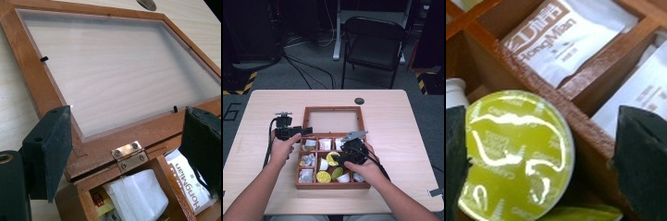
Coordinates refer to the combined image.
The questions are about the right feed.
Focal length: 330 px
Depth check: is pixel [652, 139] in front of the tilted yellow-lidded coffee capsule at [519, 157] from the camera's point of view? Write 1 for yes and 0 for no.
1
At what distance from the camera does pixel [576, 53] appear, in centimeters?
Maybe 16.0 cm.
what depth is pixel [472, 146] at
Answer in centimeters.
It's roughly 13.0 cm from the lens.
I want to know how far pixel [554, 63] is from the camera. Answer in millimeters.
Depth: 158 mm.
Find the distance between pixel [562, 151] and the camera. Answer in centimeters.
Depth: 12.3 cm.
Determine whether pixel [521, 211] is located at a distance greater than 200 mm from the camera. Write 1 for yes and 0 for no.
0
